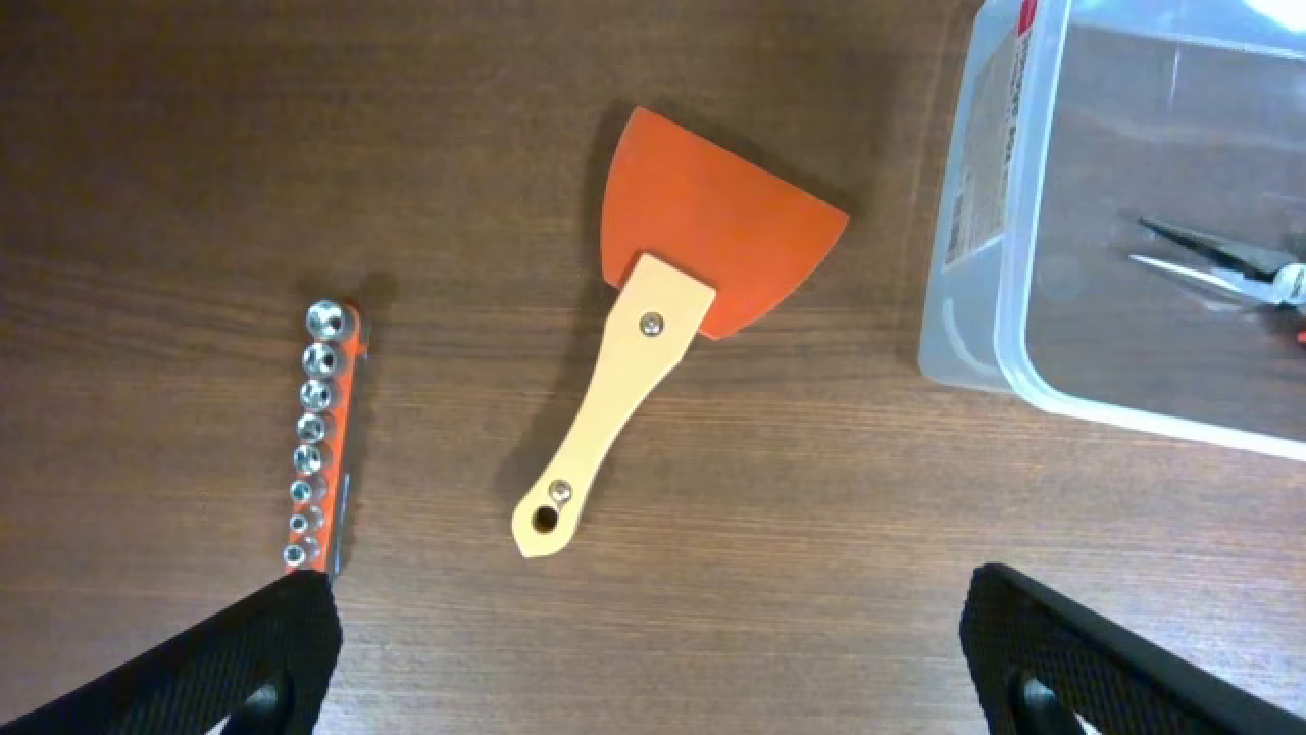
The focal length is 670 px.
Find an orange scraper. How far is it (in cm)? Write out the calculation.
Pixel: (719, 235)
Opposite edges: (537, 555), (742, 163)
Size in the image = √((742 - 537)² + (555 - 163)²) = 442 px
Real size ≈ 17.7 cm
Depth = focal length × real size / size in the image = 670 × 17.7 / 442 = 26.8 cm
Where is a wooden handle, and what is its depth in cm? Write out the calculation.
Pixel: (664, 299)
Opposite edges: (529, 556), (680, 273)
Size in the image = √((680 - 529)² + (556 - 273)²) = 321 px
Real size ≈ 12.7 cm
Depth = focal length × real size / size in the image = 670 × 12.7 / 321 = 26.5 cm
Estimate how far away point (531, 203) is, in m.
0.285
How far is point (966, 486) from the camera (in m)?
0.272
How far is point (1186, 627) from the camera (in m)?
0.265
